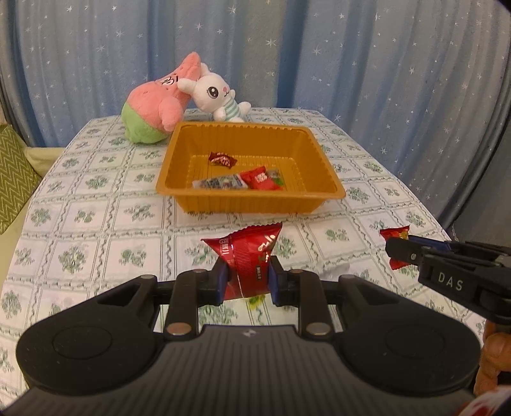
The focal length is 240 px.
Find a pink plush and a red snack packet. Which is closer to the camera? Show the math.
Pink plush: at (153, 108), depth ≈ 43.7 cm
Red snack packet: at (245, 249), depth ≈ 13.7 cm
Comparison: 13.7 < 43.7
Answer: red snack packet
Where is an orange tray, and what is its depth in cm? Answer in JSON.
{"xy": [291, 150], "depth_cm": 48.4}
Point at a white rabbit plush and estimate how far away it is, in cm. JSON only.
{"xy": [211, 94], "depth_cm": 49.0}
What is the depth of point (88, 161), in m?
0.44
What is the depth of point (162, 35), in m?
0.67
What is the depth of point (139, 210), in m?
0.35
